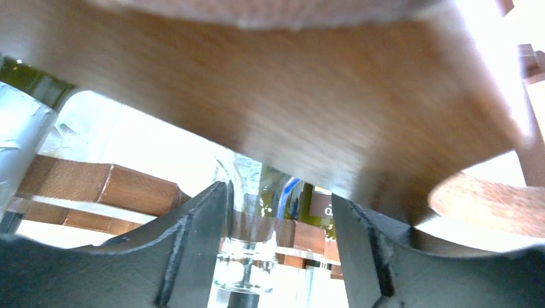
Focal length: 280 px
the surface at (367, 233) camera range = 9.1 cm
depth of the surface at (227, 283) = 13.3 cm
farthest of the surface at (244, 283) and the surface at (366, 239) = the surface at (244, 283)
the surface at (31, 99) z-depth = 9.2 cm
the surface at (265, 218) camera distance = 13.7 cm
the surface at (366, 239) ↔ the surface at (265, 218) distance = 5.7 cm
the surface at (182, 263) camera range = 8.7 cm
distance between the surface at (182, 263) and the surface at (367, 233) = 6.0 cm
